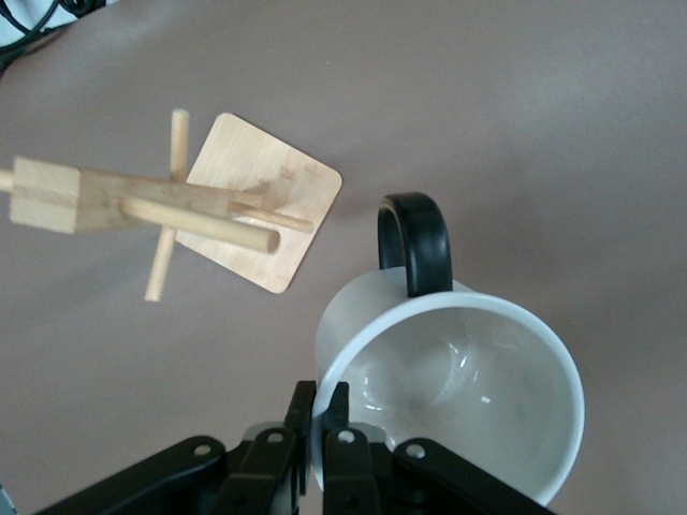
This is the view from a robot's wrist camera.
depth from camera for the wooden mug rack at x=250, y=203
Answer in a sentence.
The depth is 17.0 inches.
